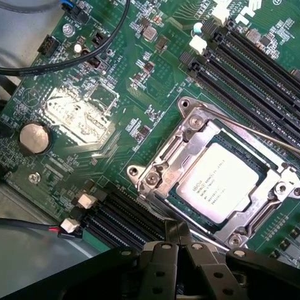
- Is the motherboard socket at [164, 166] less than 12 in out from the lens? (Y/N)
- Y.
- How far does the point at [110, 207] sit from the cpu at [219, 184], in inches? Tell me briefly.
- It's about 3 in.
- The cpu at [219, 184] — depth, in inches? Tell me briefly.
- The depth is 6 in.
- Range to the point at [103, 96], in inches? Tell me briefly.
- The depth is 6 in.
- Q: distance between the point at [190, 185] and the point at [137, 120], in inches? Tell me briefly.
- Roughly 2 in in a straight line.
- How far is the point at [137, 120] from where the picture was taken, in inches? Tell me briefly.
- Around 6 in.
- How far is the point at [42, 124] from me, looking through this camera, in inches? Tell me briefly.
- 7 in.
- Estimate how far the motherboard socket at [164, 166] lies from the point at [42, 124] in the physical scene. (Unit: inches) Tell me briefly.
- That's roughly 3 in.
